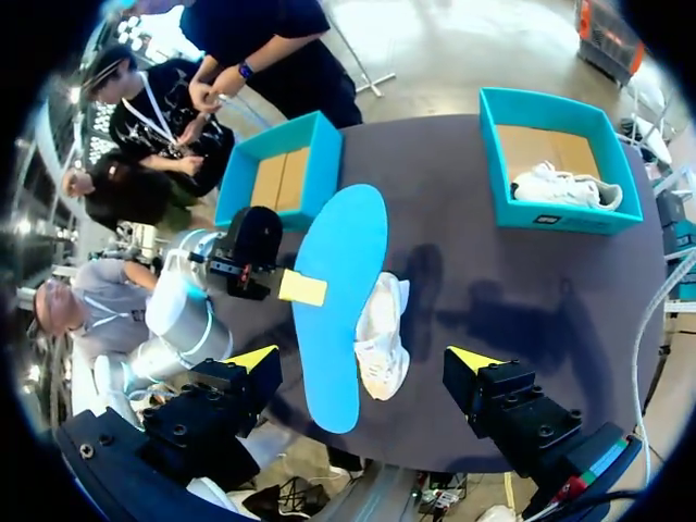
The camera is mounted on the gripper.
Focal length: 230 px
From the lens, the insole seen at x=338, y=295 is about 7.7 in away.
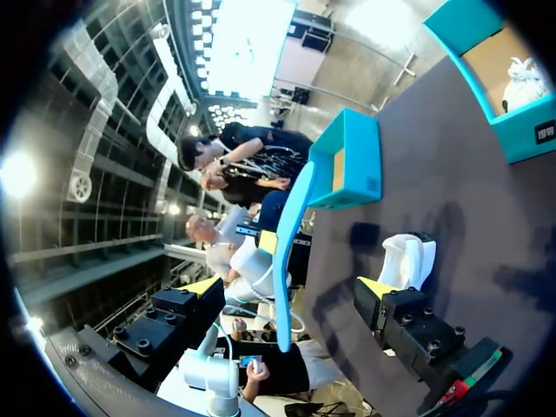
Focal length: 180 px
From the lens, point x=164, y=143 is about 165.4 in away.
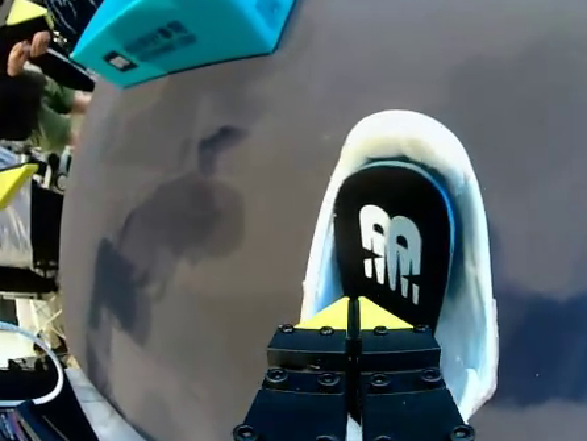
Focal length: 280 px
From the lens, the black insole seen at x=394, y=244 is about 4.7 in away.
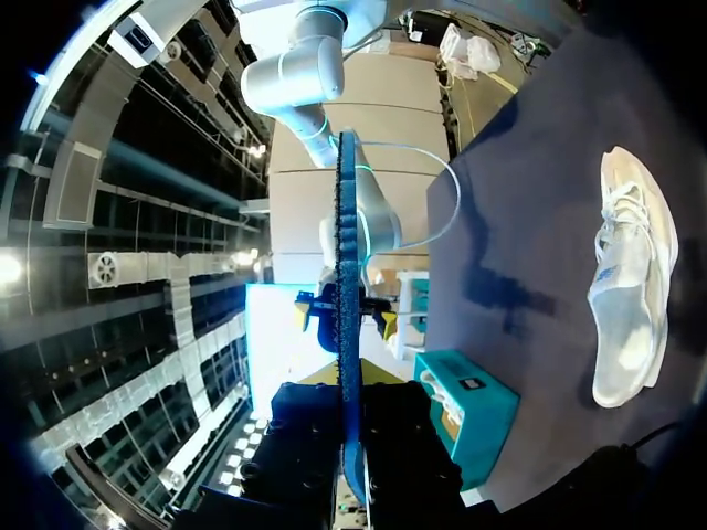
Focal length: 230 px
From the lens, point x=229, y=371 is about 225.5 in away.
